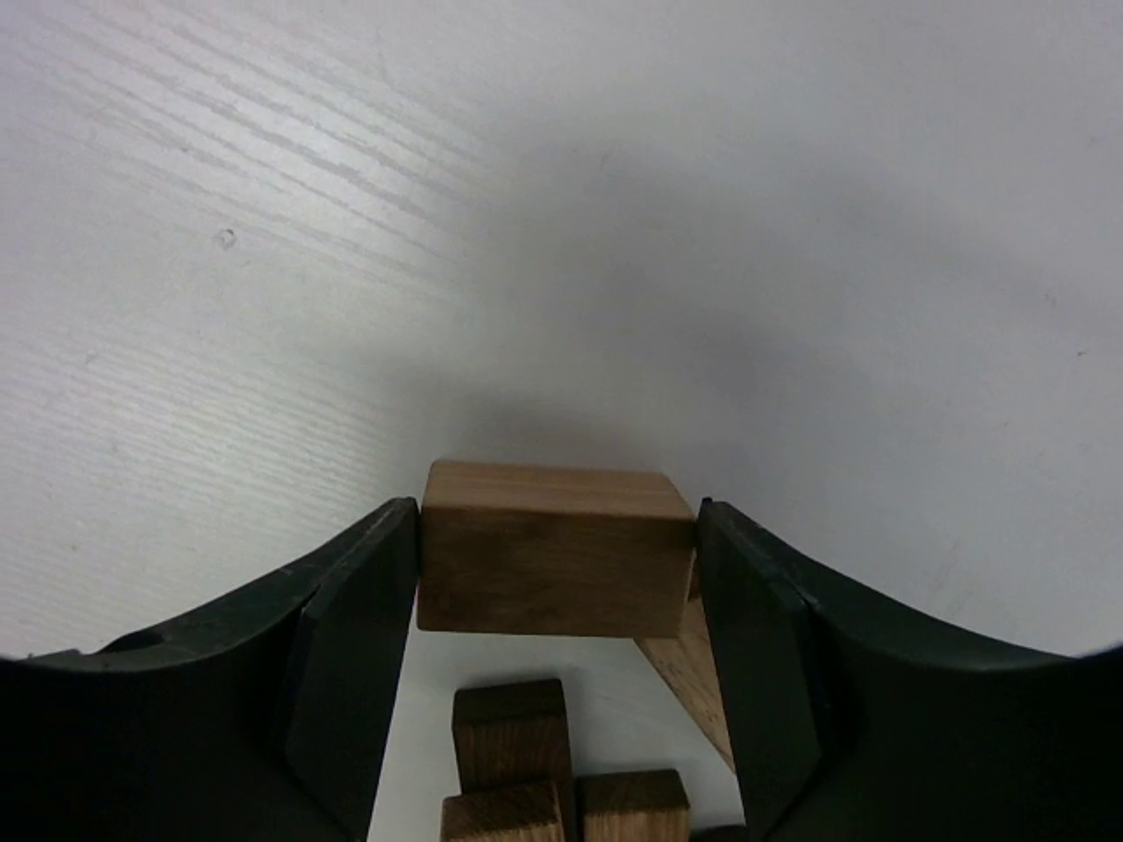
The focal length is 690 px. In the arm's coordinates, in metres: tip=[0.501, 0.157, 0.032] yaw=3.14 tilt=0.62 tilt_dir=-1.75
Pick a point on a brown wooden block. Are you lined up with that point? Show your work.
Brown wooden block: at (516, 814)
Where the gripper would land if lowered vertically: (555, 514)
Error right in the picture ≈ -0.011 m
Error up in the picture ≈ -0.079 m
Picture right, in the arm's axes = (cos(yaw), sin(yaw)) = (cos(3.14), sin(3.14)) = (-1.000, 0.002)
Picture up, in the arm's axes = (-sin(yaw), cos(yaw)) = (-0.002, -1.000)
Move = error right · picture right + error up · picture up = -0.011 · (-1.000, 0.002) + (-0.079) · (-0.002, -1.000) = (0.011, 0.079) m
New position = tip + move = (0.501, 0.157) + (0.011, 0.079) = (0.512, 0.236) m
Length of the move = √(0.011² + 0.079²) = 0.080 m
Lined up (within 0.02 m)? 0.080 ≥ 0.02, so no
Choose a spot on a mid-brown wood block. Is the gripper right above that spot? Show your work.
Mid-brown wood block: at (532, 551)
Where the gripper would land if lowered vertically: (555, 514)
Error right in the picture ≈ -0.006 m
Error up in the picture ≈ -0.006 m
Picture right, in the arm's axes = (cos(yaw), sin(yaw)) = (cos(3.14), sin(3.14)) = (-1.000, 0.002)
Picture up, in the arm's axes = (-sin(yaw), cos(yaw)) = (-0.002, -1.000)
Move = error right · picture right + error up · picture up = -0.006 · (-1.000, 0.002) + (-0.006) · (-0.002, -1.000) = (0.006, 0.006) m
New position = tip + move = (0.501, 0.157) + (0.006, 0.006) = (0.507, 0.163) m
Length of the move = √(0.006² + 0.006²) = 0.008 m
Lined up (within 0.02 m)? 0.008 < 0.02, so yes
